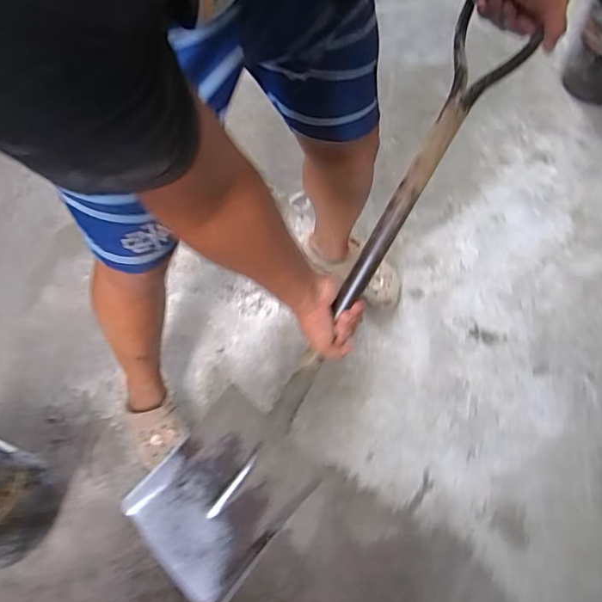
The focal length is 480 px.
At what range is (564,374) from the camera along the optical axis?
1119mm

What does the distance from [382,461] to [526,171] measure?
916 mm

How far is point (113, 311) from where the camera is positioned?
2.839 ft

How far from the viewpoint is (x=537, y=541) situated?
99.5cm

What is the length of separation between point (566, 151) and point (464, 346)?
2.270 feet

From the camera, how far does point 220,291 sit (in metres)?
1.298

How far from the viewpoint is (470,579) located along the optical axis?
965 millimetres

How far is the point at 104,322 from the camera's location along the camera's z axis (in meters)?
0.906

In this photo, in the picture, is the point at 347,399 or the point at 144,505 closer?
the point at 144,505

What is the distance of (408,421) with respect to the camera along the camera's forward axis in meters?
1.128

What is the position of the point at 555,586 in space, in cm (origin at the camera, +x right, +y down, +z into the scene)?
(52.3, 58.4, 95.8)

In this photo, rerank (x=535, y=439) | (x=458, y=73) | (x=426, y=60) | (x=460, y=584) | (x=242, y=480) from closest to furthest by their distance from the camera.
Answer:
1. (x=458, y=73)
2. (x=242, y=480)
3. (x=460, y=584)
4. (x=535, y=439)
5. (x=426, y=60)

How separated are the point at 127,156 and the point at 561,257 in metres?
1.249

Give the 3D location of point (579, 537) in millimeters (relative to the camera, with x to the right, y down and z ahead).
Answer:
(597, 508, 999)

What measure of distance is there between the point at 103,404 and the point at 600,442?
1.182 meters

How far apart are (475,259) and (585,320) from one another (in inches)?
12.28

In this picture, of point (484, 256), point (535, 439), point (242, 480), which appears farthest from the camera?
point (484, 256)

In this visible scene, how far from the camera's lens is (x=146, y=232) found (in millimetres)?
720

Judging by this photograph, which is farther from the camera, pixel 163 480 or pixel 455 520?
pixel 455 520

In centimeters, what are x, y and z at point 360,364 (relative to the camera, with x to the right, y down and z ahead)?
(15.2, 15.8, 119.7)

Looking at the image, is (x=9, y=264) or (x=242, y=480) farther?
(x=9, y=264)

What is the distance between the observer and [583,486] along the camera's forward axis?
103.4 cm

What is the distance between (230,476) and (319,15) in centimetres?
70.5
